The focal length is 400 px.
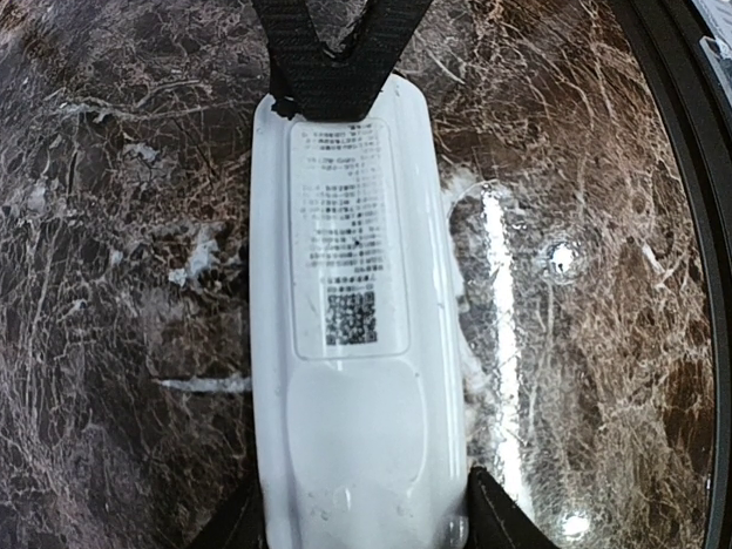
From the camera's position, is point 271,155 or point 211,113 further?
point 211,113

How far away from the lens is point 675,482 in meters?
0.093

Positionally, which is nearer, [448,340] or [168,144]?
[448,340]

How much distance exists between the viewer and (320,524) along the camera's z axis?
75 mm

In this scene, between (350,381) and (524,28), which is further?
(524,28)

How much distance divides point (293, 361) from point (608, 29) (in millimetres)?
185

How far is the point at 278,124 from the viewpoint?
0.097 m

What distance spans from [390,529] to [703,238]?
0.142m

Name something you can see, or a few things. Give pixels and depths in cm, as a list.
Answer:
- remote control (351, 323): 8.3 cm
- black wedge (334, 88): 8.3 cm

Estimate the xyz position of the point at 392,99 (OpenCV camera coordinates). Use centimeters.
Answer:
(0.7, -4.5, 9.7)

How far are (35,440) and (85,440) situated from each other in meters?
0.024

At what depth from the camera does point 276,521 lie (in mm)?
77

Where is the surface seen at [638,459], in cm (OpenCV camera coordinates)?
(8.5, 5.7, 9.5)

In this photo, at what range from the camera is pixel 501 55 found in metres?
0.127

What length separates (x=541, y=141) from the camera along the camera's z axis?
119 millimetres

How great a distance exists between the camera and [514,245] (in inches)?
4.35

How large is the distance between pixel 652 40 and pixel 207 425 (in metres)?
0.238

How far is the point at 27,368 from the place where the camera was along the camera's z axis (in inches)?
3.96
